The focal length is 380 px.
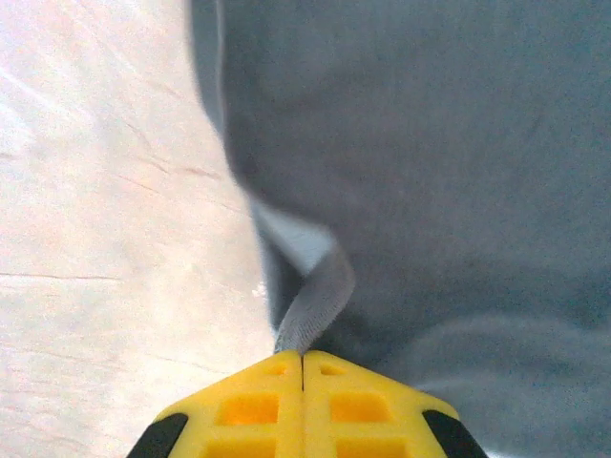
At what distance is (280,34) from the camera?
0.379 ft

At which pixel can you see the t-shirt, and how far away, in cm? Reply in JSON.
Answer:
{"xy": [430, 182], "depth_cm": 12.7}

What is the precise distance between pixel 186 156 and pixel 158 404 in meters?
0.111

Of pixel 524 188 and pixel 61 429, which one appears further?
pixel 61 429

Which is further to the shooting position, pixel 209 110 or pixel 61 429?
pixel 61 429

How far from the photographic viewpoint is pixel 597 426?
142mm

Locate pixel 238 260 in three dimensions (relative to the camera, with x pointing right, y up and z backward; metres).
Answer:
(-0.023, -0.011, -0.140)

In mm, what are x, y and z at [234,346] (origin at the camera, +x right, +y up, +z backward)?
(-27, -47, -151)

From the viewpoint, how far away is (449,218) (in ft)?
0.423

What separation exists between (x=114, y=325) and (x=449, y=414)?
138 mm

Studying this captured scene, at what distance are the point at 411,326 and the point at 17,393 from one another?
7.07 inches

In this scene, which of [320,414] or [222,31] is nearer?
[320,414]

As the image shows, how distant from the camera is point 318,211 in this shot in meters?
0.131

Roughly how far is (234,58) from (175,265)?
3.04 inches

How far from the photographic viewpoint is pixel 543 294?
132 mm

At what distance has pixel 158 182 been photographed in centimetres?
13.4

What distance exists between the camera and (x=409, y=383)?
142mm

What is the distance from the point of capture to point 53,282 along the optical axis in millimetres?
151
